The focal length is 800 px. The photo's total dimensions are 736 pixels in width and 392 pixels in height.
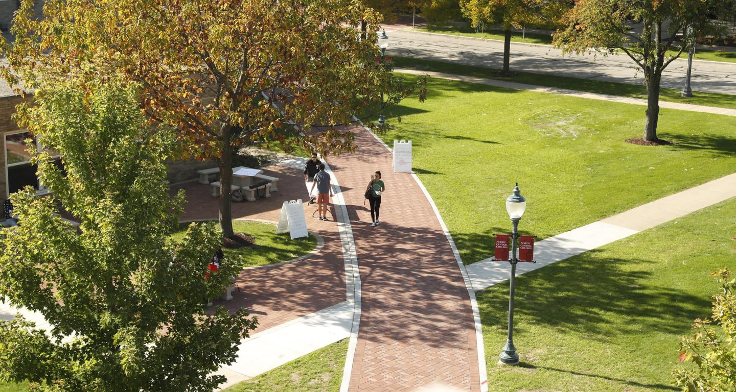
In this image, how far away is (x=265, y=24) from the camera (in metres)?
17.5

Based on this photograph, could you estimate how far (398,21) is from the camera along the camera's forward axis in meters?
62.3

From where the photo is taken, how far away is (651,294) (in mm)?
16547

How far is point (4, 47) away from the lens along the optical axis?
1769cm

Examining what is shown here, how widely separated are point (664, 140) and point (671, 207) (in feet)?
23.9

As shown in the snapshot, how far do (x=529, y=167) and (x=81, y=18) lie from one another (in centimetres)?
1462

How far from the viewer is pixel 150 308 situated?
28.9 feet

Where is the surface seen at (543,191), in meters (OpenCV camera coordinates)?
(5.18, -0.14, 23.67)

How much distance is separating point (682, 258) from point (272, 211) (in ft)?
35.2

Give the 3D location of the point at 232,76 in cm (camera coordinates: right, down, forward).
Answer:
(-323, -285, 1912)

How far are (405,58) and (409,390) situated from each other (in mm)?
34509

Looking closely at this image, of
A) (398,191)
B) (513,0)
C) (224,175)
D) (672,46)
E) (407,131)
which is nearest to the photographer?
(224,175)

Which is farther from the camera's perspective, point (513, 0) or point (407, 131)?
point (513, 0)

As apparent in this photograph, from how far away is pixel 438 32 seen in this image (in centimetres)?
5700

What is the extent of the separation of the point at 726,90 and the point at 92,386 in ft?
109

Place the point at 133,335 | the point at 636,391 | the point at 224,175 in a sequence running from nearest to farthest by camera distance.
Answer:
the point at 133,335 → the point at 636,391 → the point at 224,175

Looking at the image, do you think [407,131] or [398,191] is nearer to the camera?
[398,191]

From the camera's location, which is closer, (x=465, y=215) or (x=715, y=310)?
(x=715, y=310)

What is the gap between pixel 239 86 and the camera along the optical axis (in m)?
18.7

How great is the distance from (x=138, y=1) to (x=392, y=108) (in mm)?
18440

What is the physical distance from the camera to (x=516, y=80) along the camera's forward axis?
128ft

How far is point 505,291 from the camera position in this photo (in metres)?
17.0

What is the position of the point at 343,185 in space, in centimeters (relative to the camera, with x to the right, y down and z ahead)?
(-75, -34, 2472)
